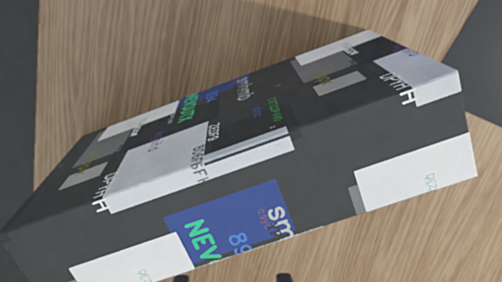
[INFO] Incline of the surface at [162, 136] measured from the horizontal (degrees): 90
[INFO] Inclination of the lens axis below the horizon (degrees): 67
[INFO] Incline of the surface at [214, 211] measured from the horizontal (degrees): 0
